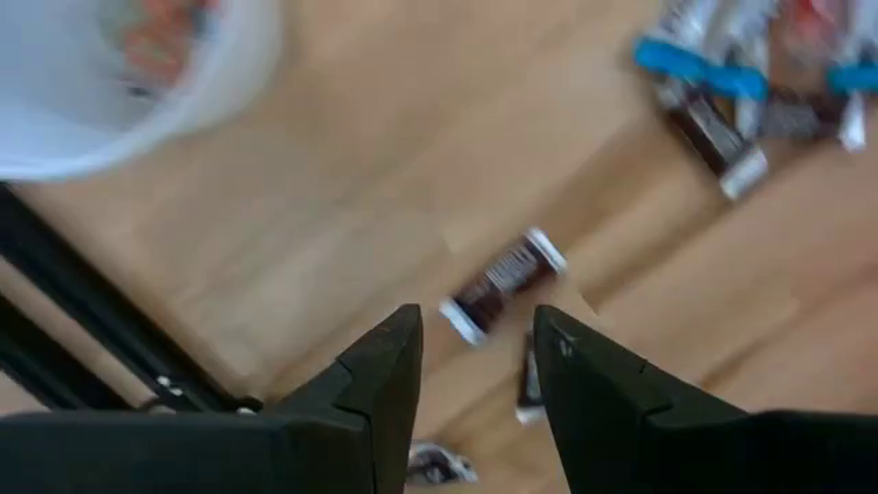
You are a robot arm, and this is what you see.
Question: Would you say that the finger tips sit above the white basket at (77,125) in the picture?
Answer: No.

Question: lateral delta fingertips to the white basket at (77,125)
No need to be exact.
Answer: 16 cm left.

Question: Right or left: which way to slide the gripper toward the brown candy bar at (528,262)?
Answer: Right.

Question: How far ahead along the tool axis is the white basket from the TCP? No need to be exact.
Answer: 9 cm.

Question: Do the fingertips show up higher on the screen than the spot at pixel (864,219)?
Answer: No.

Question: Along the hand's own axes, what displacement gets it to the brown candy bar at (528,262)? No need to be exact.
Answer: 4 cm right, 5 cm down and 17 cm forward.

